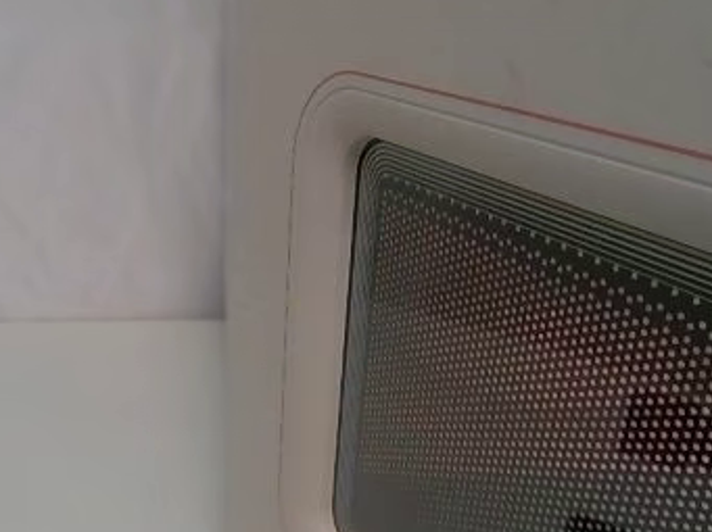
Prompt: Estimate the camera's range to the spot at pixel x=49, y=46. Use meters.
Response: 0.485

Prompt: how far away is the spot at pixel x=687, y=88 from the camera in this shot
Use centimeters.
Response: 13.6

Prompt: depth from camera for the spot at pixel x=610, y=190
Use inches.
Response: 6.0

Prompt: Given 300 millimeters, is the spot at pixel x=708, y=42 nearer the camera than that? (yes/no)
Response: yes

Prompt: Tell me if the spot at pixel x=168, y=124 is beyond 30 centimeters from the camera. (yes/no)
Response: yes

